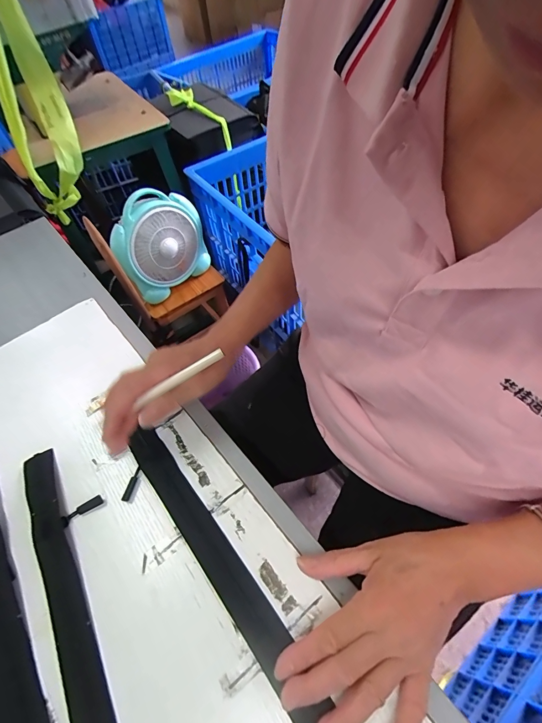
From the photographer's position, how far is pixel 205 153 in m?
1.007

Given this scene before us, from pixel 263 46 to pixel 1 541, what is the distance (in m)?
2.583

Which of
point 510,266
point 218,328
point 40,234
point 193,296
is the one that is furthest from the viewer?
point 193,296

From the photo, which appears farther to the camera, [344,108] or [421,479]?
[421,479]

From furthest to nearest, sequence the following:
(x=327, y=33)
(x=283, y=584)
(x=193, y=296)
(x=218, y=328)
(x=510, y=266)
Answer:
(x=193, y=296), (x=218, y=328), (x=283, y=584), (x=327, y=33), (x=510, y=266)

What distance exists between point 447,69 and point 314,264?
14.3cm

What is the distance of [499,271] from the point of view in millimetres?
155

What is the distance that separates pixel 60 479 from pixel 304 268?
322 mm

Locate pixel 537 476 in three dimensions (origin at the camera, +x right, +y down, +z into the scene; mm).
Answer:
(169, 73, 223)

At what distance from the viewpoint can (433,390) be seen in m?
0.250

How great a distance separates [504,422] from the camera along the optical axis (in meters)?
0.213

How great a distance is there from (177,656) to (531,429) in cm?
30.5

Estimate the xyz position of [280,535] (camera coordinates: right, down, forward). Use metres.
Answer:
(0.009, 0.159, 0.323)

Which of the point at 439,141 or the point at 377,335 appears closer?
the point at 439,141

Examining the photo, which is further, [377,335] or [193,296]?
[193,296]

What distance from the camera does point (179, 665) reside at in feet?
0.902

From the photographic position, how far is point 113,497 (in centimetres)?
35.1

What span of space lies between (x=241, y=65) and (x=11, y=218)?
1.960 metres

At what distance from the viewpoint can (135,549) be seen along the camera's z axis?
0.323 meters

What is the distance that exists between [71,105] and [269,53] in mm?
1715

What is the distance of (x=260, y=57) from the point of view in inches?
78.86

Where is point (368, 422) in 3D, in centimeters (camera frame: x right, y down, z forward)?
(9.8, 6.2, 35.4)

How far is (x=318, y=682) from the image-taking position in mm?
250
